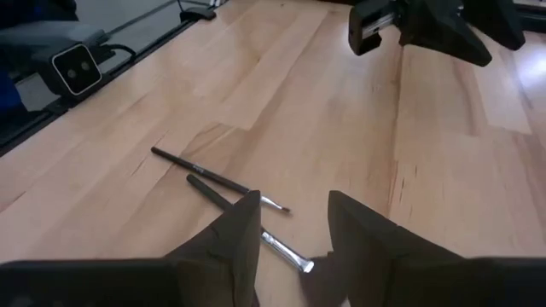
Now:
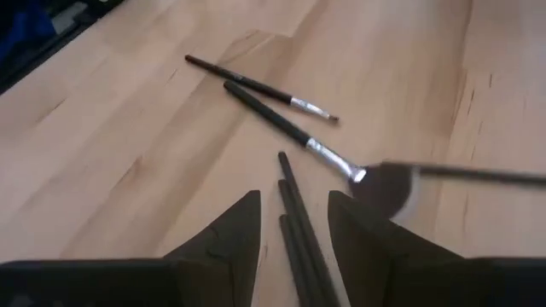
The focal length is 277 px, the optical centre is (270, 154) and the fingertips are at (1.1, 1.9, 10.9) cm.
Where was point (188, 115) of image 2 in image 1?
[151, 208]
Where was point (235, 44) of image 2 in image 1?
[199, 136]
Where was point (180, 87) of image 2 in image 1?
[145, 178]
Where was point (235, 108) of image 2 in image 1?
[196, 201]
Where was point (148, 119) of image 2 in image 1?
[111, 212]
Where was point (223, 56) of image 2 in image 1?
[186, 148]
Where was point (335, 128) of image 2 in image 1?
[287, 218]
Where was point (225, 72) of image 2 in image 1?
[188, 164]
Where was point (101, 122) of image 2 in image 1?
[61, 215]
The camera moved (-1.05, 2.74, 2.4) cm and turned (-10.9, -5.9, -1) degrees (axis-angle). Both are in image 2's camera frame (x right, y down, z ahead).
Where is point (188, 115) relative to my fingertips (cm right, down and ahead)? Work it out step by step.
In image 1: (151, 208)
Lens distortion: small
Corrected for the turn = (151, 208) rotated by (10.9, 5.9, 1) degrees = (185, 152)
Parallax in y = 152 - 115 = 37 px
Pixels from centre = 152 - 154 = -2 px
Depth = (focal length * move down - pixels from centre * move ahead) / parallax = (277 * 2.74 - (-2) * 2.4) / 37 = (758.98 - (-4.8)) / 37 = 763.78 / 37 = 20.6 cm
Right of the camera = (x - centre x) * depth / focal length = (188 - 270) * 20.6 / 277 = -6.1 cm
Down from the camera = (y - centre y) * depth / focal length = (115 - 154) * 20.6 / 277 = -2.9 cm
From the fingertips = (right, down, depth) - fingertips = (-6.1, -2.9, 20.6) - (1.1, 1.9, 10.9) = (-7.2, -4.8, 9.7) cm
If I closed now, would that point be between the fingertips? no
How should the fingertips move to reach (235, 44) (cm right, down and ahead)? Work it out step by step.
In image 1: (199, 136)
Lens distortion: small
Corrected for the turn = (199, 136) rotated by (10.9, 5.9, 1) degrees = (228, 82)
Parallax in y = 82 - 44 = 38 px
Pixels from centre = 82 - 154 = -72 px
Depth = (focal length * move down - pixels from centre * move ahead) / parallax = (277 * 2.74 - (-72) * 2.4) / 38 = (758.98 - (-172.8)) / 38 = 931.78 / 38 = 24.5 cm
Right of the camera = (x - centre x) * depth / focal length = (235 - 270) * 24.5 / 277 = -3.1 cm
Down from the camera = (y - centre y) * depth / focal length = (44 - 154) * 24.5 / 277 = -9.7 cm
From the fingertips = (right, down, depth) - fingertips = (-3.1, -9.7, 24.5) - (1.1, 1.9, 10.9) = (-4.2, -11.6, 13.6) cm
If I closed now, would that point be between the fingertips? no
